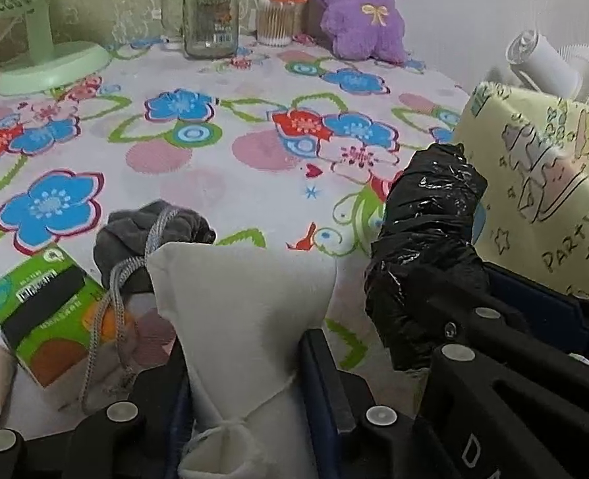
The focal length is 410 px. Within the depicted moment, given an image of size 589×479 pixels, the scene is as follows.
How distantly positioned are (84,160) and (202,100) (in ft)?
0.481

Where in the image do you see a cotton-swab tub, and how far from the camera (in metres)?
[280,19], 0.546 metres

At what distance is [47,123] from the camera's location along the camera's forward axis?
340mm

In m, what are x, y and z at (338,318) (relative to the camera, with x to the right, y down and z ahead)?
(0.023, 0.041, 0.208)

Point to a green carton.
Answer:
(53,312)

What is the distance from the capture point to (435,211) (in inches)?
6.52

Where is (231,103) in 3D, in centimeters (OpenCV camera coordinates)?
(-6.2, -13.8, 39.2)

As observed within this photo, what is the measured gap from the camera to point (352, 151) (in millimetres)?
339

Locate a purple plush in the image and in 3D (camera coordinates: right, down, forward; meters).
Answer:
[359, 2], at (0.104, -0.343, 0.516)

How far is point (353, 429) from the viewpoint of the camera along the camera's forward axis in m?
0.072

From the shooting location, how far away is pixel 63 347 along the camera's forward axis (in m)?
0.147

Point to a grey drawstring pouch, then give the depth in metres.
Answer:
(138,238), 0.188 metres

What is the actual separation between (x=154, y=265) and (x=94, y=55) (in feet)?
1.592

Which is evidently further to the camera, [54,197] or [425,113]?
[425,113]

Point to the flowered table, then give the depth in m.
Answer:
(178,141), 0.325 m

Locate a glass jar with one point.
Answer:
(211,9)

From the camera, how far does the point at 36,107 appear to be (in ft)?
1.207

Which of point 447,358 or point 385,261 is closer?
point 447,358

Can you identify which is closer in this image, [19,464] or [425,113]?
[19,464]

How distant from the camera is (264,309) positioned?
103 mm

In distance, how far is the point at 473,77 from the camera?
2.650 feet

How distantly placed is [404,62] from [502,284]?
538 mm

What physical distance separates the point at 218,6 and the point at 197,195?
1.071ft
